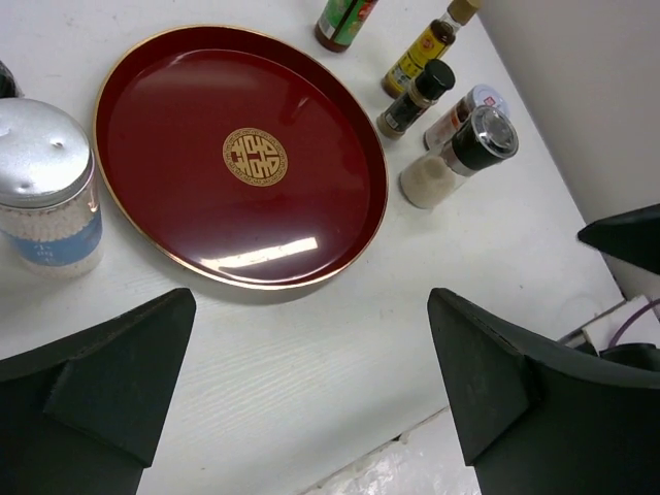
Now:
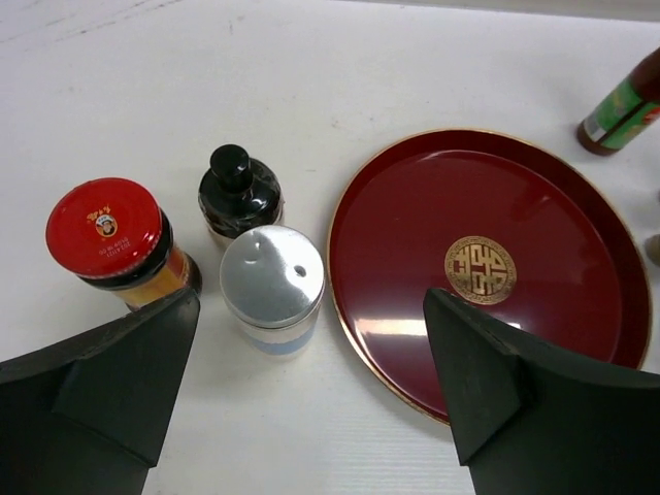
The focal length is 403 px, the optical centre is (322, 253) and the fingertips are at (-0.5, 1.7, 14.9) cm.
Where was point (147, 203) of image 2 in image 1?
out of view
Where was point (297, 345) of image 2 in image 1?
[85, 248]
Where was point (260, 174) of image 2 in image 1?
out of view
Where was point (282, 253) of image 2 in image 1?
[32, 127]
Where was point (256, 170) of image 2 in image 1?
out of view
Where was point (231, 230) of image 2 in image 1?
out of view
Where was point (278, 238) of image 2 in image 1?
[25, 112]
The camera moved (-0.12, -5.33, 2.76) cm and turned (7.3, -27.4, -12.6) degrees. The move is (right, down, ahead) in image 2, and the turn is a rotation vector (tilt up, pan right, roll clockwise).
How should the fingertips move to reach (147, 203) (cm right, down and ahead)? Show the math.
Same point in image 1: out of view, so can't triangulate
Estimated depth: about 24.8 cm
Right of the camera = (x - centre x) * depth / focal length = (147 - 322) * 24.8 / 403 = -10.8 cm
Down from the camera = (y - centre y) * depth / focal length = (203 - 253) * 24.8 / 403 = -3.1 cm
From the fingertips = (right, down, depth) - fingertips = (-10.8, -3.1, 24.8) - (-0.5, 1.7, 14.9) = (-10.3, -4.8, 9.9) cm
Between the fingers? no
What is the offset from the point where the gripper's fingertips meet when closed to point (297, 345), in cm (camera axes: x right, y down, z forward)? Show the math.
Same point in image 1: (85, 248)
Lens distortion: small
With the camera's turn undone = (85, 248) rotated by (-7.3, 27.4, 12.6) degrees = (300, 272)
Disparity in y = 272 - 345 = -73 px
Pixels from centre = 272 - 253 = 19 px
Depth = (focal length * move down - pixels from centre * move ahead) / disparity = (403 * (-5.33) - 19 * 2.76) / (-73) = (-2147.99 - 52.44) / (-73) = -2200.43 / (-73) = 30.1 cm
Right of the camera = (x - centre x) * depth / focal length = (297 - 322) * 30.1 / 403 = -1.9 cm
Down from the camera = (y - centre y) * depth / focal length = (345 - 253) * 30.1 / 403 = 6.9 cm
From the fingertips = (right, down, depth) - fingertips = (-1.9, 6.9, 30.1) - (-0.5, 1.7, 14.9) = (-1.4, 5.2, 15.2) cm
Between the fingers? no
